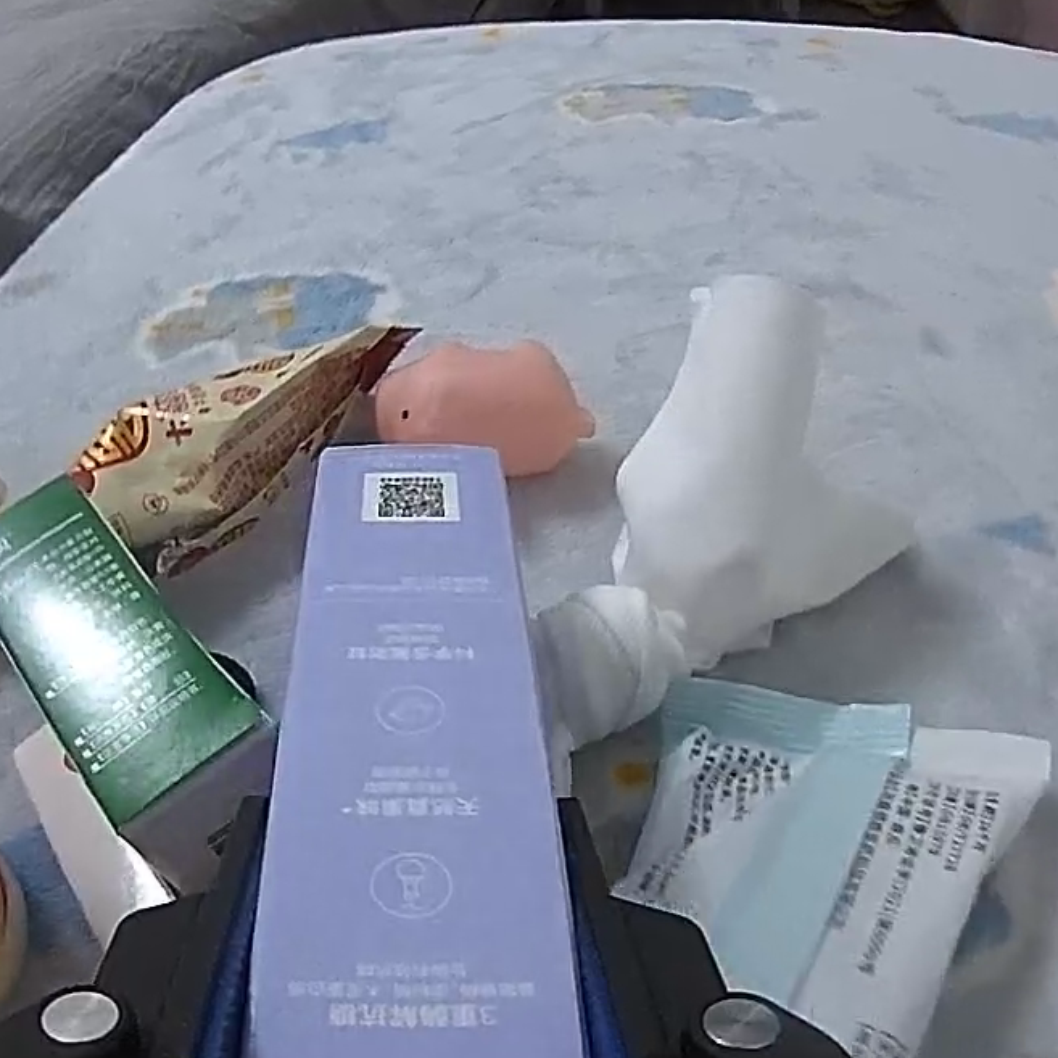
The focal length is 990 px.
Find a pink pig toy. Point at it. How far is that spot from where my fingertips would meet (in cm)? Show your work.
Where the fingertips would meet: pixel (415, 880), depth ≈ 12.9 cm
Pink pig toy: pixel (503, 398), depth ≈ 22.0 cm
Forward = object depth - fingertip depth = 22.0 - 12.9 = 9.1 cm
Right of the fingertips ≈ 2.1 cm
Down from the fingertips ≈ -8.4 cm
Straight-line distance = √(forward² + right² + down²) = √(9.1² + 2.1² + (-8.4)²) = 12.6 cm
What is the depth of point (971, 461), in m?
0.216
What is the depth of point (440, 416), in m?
0.221
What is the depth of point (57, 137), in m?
0.451
